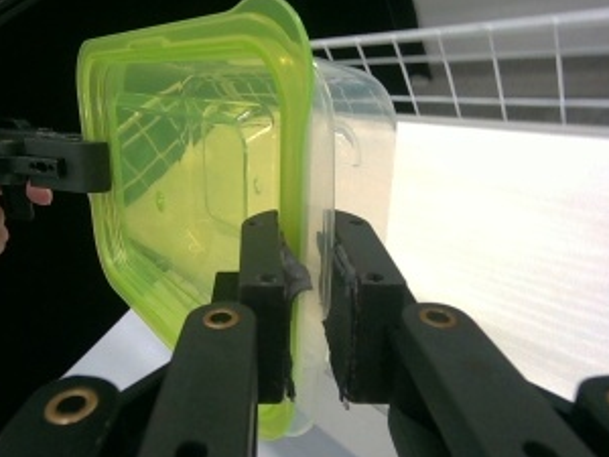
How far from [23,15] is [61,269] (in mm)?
622

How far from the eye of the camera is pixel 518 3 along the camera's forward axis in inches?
59.64

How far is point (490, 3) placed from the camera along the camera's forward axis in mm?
1565

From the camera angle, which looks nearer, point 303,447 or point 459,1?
point 303,447

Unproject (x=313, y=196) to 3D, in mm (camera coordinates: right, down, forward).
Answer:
(2, -7, 92)

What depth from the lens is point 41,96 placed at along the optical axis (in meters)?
0.976

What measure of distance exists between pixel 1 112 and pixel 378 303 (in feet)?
3.727

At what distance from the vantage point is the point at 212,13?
1204 millimetres

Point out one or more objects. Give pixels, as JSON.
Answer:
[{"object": "container", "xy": [191, 151]}]

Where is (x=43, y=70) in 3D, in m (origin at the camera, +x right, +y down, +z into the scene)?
(-0.603, -0.366, 0.960)

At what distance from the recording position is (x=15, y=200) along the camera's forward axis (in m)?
0.245

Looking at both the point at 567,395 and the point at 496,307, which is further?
the point at 496,307

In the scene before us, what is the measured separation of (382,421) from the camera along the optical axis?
34.0 cm

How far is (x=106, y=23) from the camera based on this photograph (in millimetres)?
1022

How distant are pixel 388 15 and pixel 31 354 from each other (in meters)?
1.400

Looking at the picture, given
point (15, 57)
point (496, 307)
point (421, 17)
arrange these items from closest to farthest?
point (496, 307), point (15, 57), point (421, 17)

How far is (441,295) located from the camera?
1.295 ft

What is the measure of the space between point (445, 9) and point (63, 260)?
156.6 centimetres
